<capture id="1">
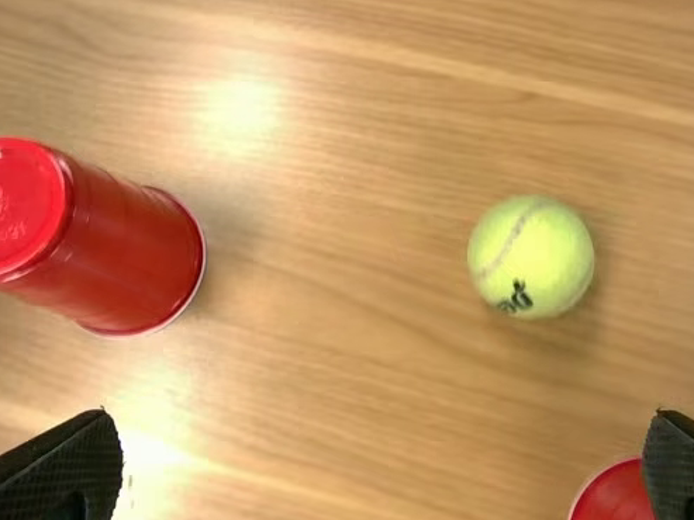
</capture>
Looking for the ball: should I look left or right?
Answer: right
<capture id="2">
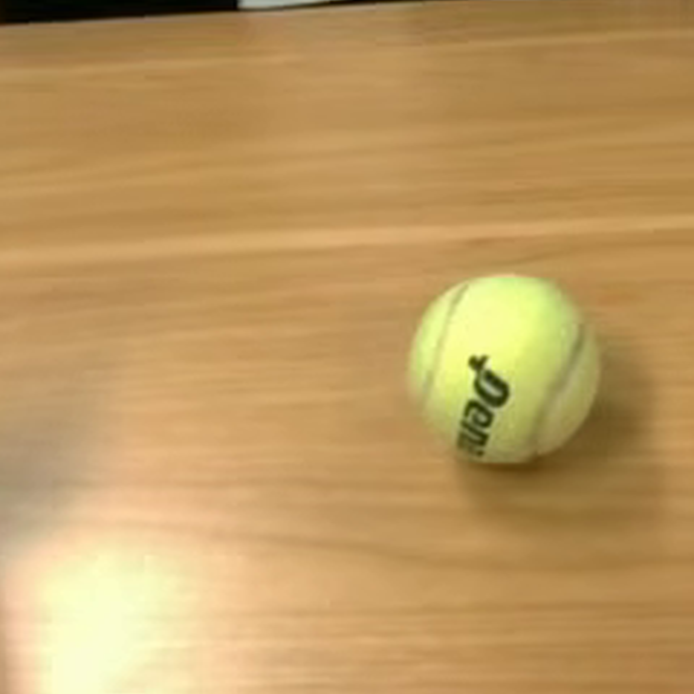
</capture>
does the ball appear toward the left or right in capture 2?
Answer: right
